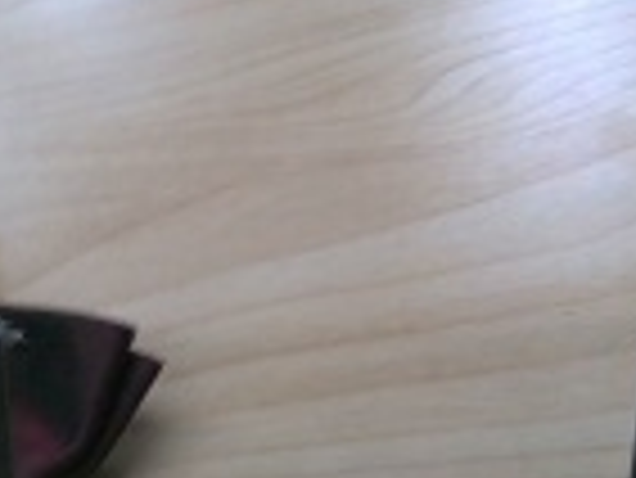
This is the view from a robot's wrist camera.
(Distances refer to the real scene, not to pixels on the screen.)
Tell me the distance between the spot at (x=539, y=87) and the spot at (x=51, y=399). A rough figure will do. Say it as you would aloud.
One hundred six millimetres.
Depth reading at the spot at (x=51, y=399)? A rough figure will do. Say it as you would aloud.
One hundred forty-three millimetres.
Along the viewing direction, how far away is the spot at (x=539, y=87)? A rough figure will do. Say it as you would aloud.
One hundred eighty-nine millimetres.
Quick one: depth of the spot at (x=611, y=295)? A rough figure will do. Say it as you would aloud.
One hundred fifty millimetres.
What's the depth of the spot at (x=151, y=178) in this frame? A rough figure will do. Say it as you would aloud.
One hundred ninety-nine millimetres.
